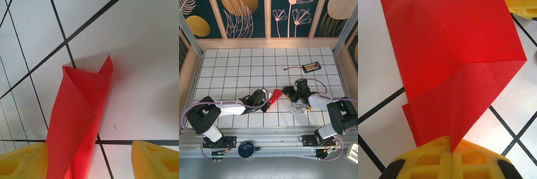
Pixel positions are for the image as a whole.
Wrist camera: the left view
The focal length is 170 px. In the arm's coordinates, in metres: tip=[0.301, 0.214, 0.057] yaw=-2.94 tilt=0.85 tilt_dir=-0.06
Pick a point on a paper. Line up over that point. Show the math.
Paper: at (81, 125)
Spot straight below the gripper: (135, 123)
Error right in the picture: about -0.042 m
Error up in the picture: about -0.011 m
Picture right, in the arm's axes = (cos(yaw), sin(yaw)) = (cos(-2.94), sin(-2.94)) = (-0.980, -0.200)
Picture up, in the arm's axes = (-sin(yaw), cos(yaw)) = (0.200, -0.980)
Move = error right * picture right + error up * picture up = -0.042 * (-0.980, -0.200) + (-0.011) * (0.200, -0.980) = (0.039, 0.019) m
Target = tip + move = (0.301, 0.214) + (0.039, 0.019) = (0.340, 0.233) m
Distance to move = sqrt(0.039^2 + 0.019^2) = 0.043 m
Lined up before moving (within 0.02 m)? 0.043 >= 0.02, so no
